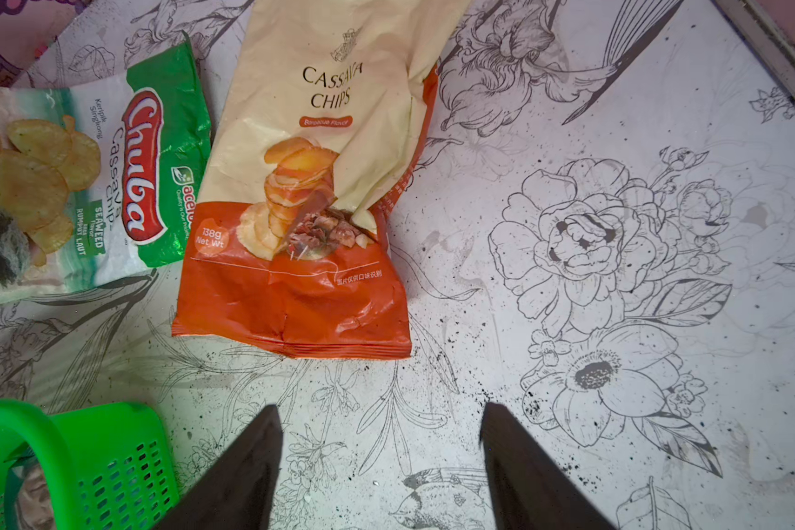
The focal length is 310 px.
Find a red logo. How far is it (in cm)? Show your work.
Location: (145, 228)
Edge pixels: (140, 90), (145, 244)
Span in the image = sqrt((145 - 140)^2 + (244 - 90)^2) = 154 px
Real span: about 13.9 cm
Depth = focal length * real span / span in the image = 310 * 13.9 / 154 = 28.0 cm
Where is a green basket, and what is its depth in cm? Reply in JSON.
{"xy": [101, 449], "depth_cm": 23.2}
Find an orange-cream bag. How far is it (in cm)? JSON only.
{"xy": [290, 284], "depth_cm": 22.7}
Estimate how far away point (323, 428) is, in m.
0.251
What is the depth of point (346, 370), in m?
0.248
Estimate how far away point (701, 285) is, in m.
0.193
